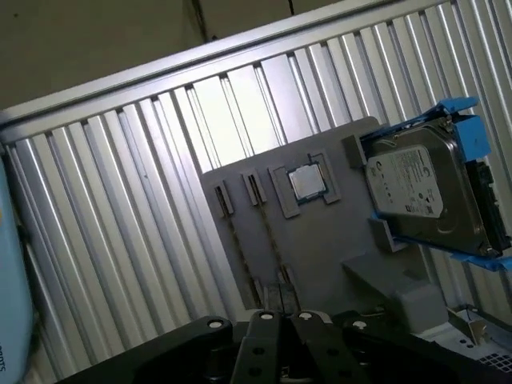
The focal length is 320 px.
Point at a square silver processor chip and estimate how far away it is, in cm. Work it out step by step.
Location: (306, 179)
Opposite edges: (302, 166), (313, 197)
Size in the image = sqrt((313 - 302)^2 + (197 - 166)^2) = 33 px
Actual size ≈ 3.5 cm
Depth = focal length * actual size / size in the image = 320 * 3.5 / 33 = 33.9 cm
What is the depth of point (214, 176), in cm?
34.1
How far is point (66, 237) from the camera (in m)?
0.34
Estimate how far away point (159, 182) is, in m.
0.34
